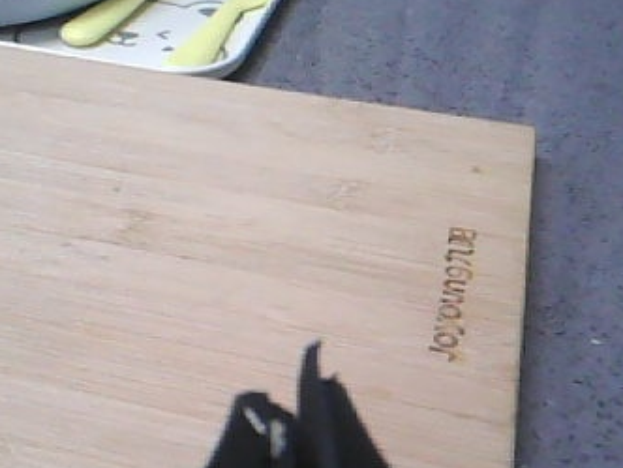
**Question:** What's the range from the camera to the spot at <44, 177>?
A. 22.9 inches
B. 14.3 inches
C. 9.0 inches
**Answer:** B

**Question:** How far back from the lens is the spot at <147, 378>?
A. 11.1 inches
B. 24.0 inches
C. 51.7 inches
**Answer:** A

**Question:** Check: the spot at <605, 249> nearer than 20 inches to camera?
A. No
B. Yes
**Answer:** B

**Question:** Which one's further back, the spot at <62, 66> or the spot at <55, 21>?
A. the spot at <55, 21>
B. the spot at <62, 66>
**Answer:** A

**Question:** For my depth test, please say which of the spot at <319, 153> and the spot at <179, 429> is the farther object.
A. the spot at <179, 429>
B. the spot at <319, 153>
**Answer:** B

